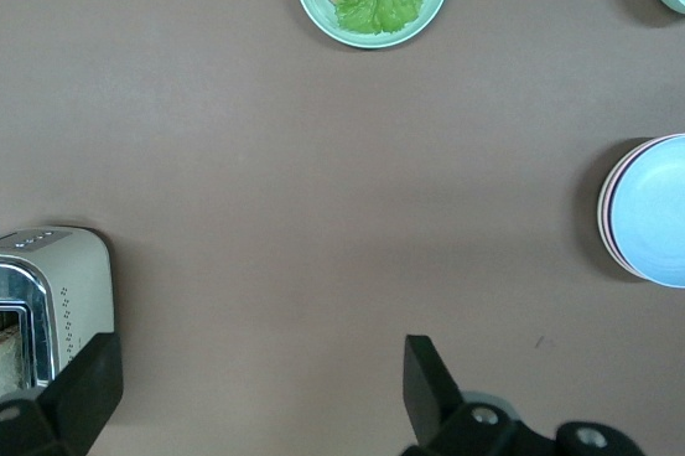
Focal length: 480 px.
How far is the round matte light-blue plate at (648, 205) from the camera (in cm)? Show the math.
True size ≈ 17.1 cm
Opposite edges: (647, 150), (647, 278)
Size in pixels = 278 - 150 = 128 px
Distance from the camera = focal length × true size / size in pixels = 480 × 17.1 / 128 = 64.1 cm
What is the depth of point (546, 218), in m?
0.661
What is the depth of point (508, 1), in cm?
63.0
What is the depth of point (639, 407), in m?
0.689
